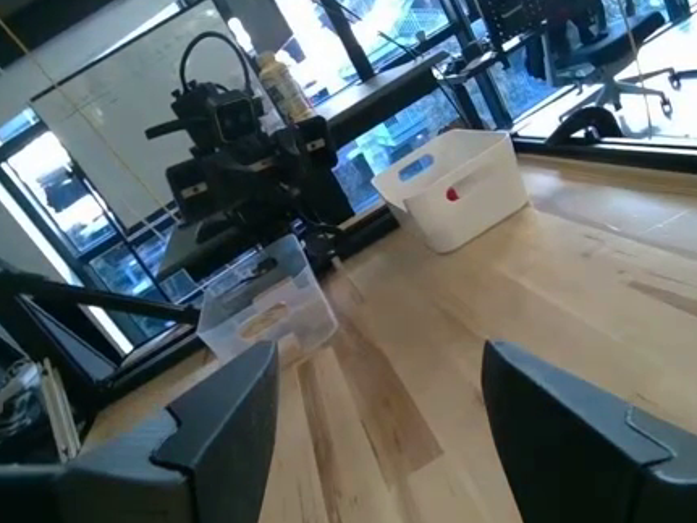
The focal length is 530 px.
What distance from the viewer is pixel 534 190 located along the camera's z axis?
0.627 meters

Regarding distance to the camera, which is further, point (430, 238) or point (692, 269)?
point (430, 238)

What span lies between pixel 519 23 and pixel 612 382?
2948 millimetres

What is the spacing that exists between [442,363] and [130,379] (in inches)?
20.91

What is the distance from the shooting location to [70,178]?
129.38 inches

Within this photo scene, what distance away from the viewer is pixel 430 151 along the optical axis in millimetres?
759

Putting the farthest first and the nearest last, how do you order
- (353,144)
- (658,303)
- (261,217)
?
(353,144), (261,217), (658,303)

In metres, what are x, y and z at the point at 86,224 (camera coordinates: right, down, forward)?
(-1.715, -0.243, 3.391)

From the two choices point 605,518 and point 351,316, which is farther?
point 351,316

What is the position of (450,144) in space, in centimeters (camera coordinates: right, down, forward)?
(14.2, -16.2, 73.8)

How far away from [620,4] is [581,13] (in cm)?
41.6

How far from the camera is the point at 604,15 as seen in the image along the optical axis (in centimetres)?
308.9

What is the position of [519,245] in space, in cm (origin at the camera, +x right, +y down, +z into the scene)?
(17.2, -1.6, 53.2)

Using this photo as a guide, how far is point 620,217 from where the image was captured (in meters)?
0.479

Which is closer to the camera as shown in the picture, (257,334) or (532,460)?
(532,460)

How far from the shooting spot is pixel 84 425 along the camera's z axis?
74.0cm

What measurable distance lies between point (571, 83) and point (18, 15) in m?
3.295

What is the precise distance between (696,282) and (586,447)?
13.87 inches

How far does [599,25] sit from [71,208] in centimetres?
342.4

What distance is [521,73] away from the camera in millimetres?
3417

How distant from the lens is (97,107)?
2.984 meters

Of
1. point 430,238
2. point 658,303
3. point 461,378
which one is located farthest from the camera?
point 430,238

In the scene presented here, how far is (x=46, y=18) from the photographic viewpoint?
2964 mm
